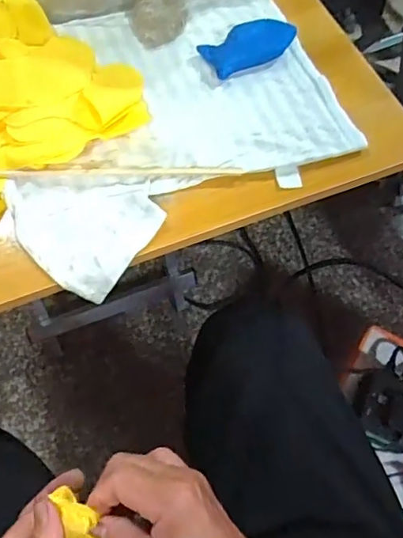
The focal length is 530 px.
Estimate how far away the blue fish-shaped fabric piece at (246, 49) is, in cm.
52.9
